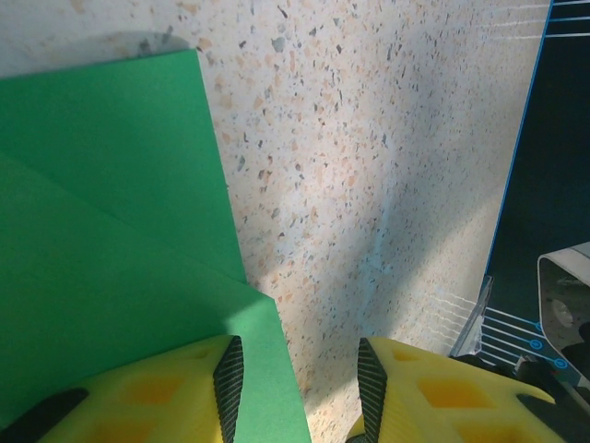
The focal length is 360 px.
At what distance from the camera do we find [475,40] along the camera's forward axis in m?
0.21

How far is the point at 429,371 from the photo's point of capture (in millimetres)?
70

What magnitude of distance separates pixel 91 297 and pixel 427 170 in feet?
0.59

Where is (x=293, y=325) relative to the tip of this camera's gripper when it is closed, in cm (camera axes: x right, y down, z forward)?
(-0.2, 0.2, 3.2)

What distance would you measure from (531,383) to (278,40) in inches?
6.43

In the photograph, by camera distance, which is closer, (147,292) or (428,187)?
(147,292)

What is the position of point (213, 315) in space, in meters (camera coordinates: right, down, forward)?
(-0.020, 0.023, 0.086)

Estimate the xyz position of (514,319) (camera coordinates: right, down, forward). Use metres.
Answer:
(0.371, 0.166, 0.599)

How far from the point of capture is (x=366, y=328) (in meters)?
0.18

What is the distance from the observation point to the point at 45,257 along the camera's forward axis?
0.182 feet

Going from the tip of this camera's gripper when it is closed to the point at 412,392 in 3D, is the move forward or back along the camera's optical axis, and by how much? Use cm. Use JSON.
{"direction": "back", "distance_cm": 3.1}

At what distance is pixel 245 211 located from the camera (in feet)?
0.30

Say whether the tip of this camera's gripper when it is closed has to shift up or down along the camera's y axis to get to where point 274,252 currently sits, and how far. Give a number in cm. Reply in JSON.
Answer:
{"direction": "up", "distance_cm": 2.5}

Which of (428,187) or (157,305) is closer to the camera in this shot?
(157,305)

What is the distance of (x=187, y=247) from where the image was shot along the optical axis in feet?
0.25

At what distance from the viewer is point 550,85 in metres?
0.49

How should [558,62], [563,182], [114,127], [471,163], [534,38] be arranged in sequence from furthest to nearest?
[563,182] → [558,62] → [534,38] → [471,163] → [114,127]

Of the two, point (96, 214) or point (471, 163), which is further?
point (471, 163)

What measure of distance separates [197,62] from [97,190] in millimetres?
31

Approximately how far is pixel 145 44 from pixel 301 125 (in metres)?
0.05

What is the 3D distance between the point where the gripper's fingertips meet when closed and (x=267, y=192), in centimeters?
4.3

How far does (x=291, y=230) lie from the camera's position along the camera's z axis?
0.11 meters

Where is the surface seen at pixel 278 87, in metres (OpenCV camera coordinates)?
(-0.004, -0.034, 0.090)

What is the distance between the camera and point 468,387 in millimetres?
65

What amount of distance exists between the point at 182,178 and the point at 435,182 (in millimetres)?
181

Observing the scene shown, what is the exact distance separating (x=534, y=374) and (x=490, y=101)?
0.703ft

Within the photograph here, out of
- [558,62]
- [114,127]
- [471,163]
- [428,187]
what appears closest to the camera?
[114,127]
